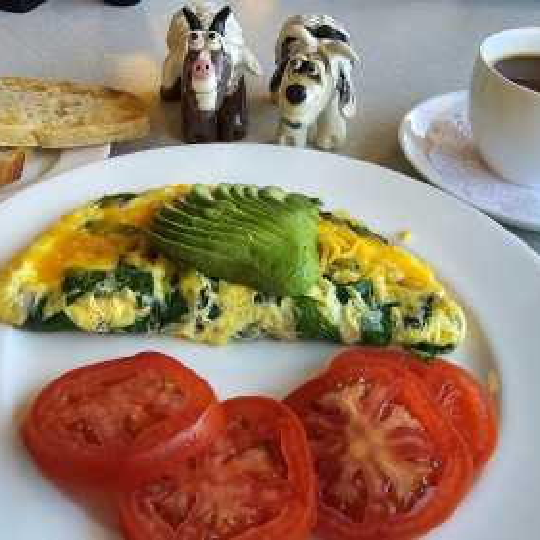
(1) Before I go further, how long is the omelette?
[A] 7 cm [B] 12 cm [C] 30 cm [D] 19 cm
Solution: D
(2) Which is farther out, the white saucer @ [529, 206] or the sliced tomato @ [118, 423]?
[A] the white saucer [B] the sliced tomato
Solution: A
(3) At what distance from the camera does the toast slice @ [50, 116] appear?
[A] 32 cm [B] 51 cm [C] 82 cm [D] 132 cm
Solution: B
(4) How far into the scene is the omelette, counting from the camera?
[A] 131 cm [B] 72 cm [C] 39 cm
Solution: C
